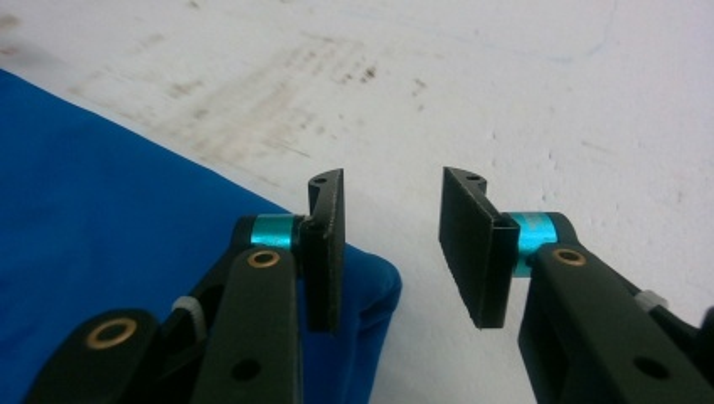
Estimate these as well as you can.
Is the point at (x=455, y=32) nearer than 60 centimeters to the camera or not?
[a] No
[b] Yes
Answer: [b]
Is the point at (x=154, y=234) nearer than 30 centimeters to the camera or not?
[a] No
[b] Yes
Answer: [b]
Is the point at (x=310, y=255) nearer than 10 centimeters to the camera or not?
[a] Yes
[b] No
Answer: [a]
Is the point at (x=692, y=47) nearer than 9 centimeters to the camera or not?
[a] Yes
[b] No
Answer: [b]
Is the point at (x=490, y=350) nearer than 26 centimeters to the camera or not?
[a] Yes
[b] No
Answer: [a]
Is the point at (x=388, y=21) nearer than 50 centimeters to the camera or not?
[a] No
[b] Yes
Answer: [b]
